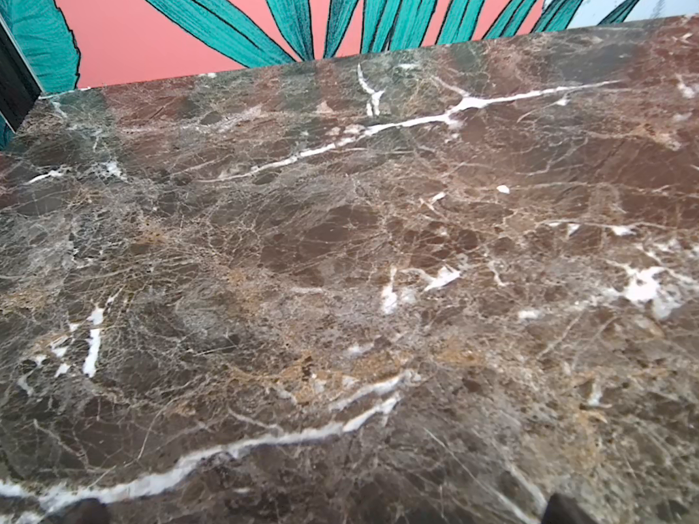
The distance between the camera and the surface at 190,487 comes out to 168 mm.
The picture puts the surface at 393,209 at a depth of 257 mm.
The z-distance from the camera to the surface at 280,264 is 237 mm.
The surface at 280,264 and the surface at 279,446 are 92 mm apart.
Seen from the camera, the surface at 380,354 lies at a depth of 200 mm.
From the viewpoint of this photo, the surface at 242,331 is 211 mm away.
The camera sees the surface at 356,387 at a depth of 190 mm.
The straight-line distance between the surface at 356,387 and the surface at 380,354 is 19 mm.
